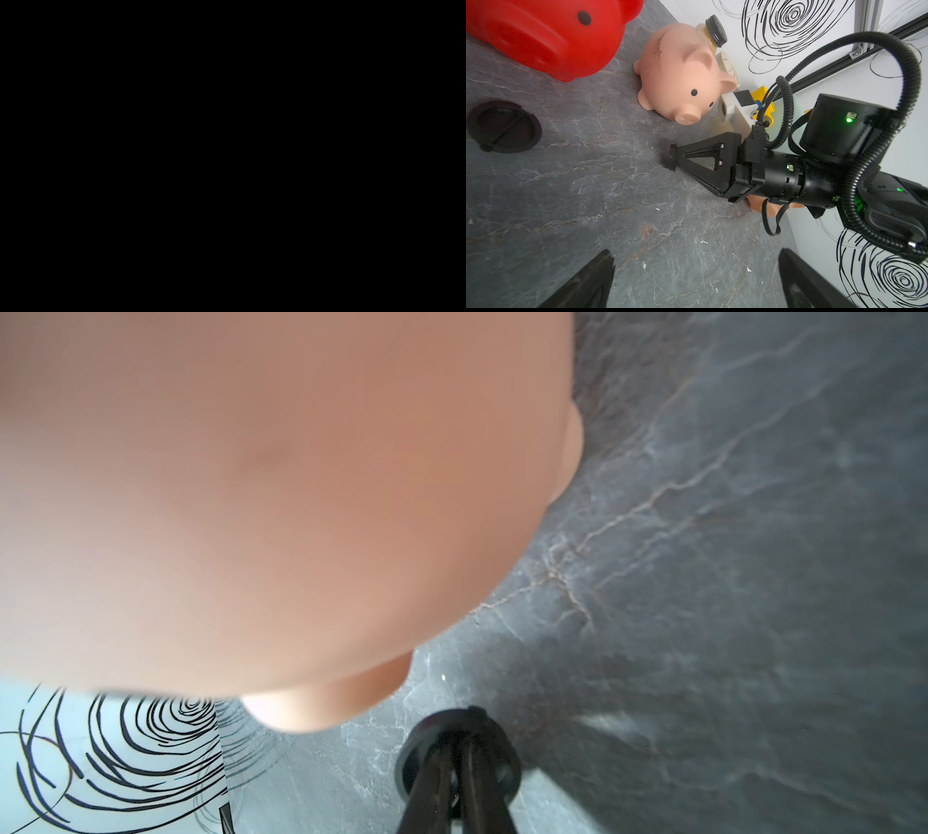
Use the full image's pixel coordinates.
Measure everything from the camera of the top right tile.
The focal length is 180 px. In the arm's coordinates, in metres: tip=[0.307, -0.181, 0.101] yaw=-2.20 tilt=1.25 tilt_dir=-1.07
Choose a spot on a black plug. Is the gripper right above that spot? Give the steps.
Black plug: at (672, 165)
Where the gripper would land: (601, 257)
Error right in the image ~ 0.065 m
Error up in the image ~ 0.103 m
Image right, in the arm's axes = (cos(yaw), sin(yaw)) = (cos(-2.20), sin(-2.20)) = (-0.589, -0.808)
Image up, in the arm's axes = (-sin(yaw), cos(yaw)) = (0.808, -0.589)
Move = error right * image right + error up * image up = 0.065 * (-0.589, -0.808) + 0.103 * (0.808, -0.589) = (0.045, -0.113) m
Target = tip + move = (0.307, -0.181) + (0.045, -0.113) = (0.352, -0.294) m
Distance to move = sqrt(0.045**2 + (-0.113)**2) = 0.122 m
Lined up (within 0.02 m)? 0.122 >= 0.02, so no
